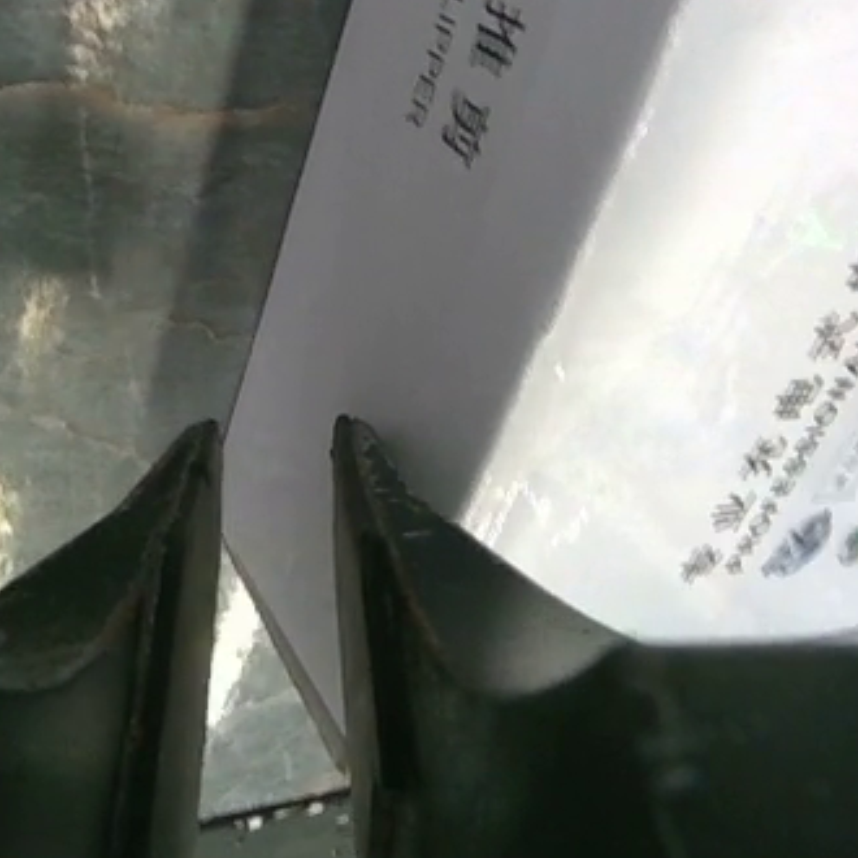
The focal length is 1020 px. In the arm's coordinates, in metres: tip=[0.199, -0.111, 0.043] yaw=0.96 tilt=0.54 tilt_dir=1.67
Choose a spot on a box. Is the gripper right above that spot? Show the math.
Box: pixel (692, 256)
Spot straight below the gripper: (193, 333)
Error right in the picture ≈ 0.046 m
Error up in the picture ≈ 0.034 m
Picture right, in the arm's axes = (cos(yaw), sin(yaw)) = (cos(0.96), sin(0.96)) = (0.574, 0.819)
Picture up, in the arm's axes = (-sin(yaw), cos(yaw)) = (-0.819, 0.574)
Move = error right × picture right + error up × picture up = 0.046 × (0.574, 0.819) + 0.034 × (-0.819, 0.574) = (-0.001, 0.057) m
New position = tip + move = (0.199, -0.111) + (-0.001, 0.057) = (0.198, -0.054) m
Length of the move = √((-0.001)² + 0.057²) = 0.057 m
Lined up (within 0.02 m)? 0.057 ≥ 0.02, so no
